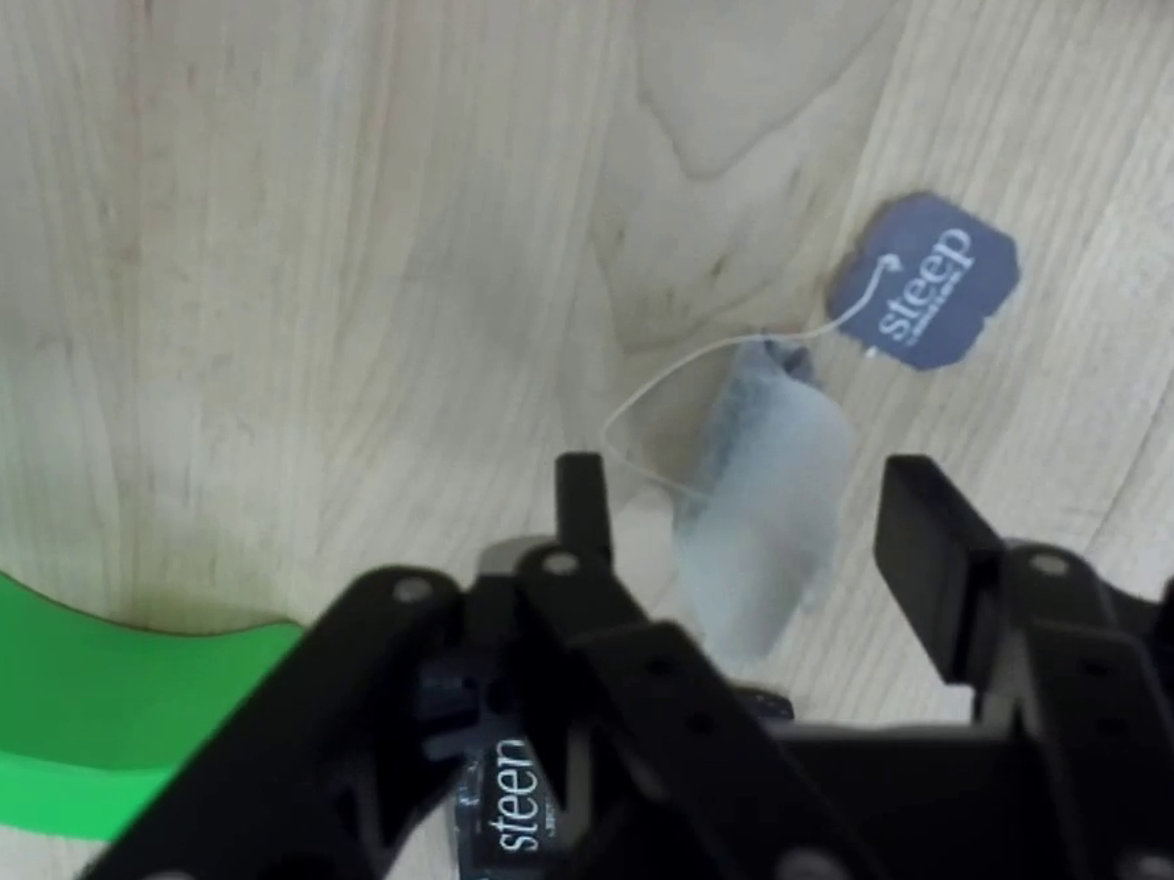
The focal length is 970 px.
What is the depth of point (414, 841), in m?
0.241
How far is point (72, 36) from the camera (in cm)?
16.3
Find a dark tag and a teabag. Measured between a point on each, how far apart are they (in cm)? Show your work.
Dark tag: pixel (923, 282), depth ~ 17.1 cm
Teabag: pixel (767, 519), depth ~ 15.6 cm
Gap across the image ~ 5.0 cm
Depth gap = 17.1 - 15.6 = 1.5 cm
Straight-line distance = sqrt(gap across the image**2 + depth gap**2) = sqrt(5.0**2 + 1.5**2) = 5.2 cm
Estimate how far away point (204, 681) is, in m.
0.201
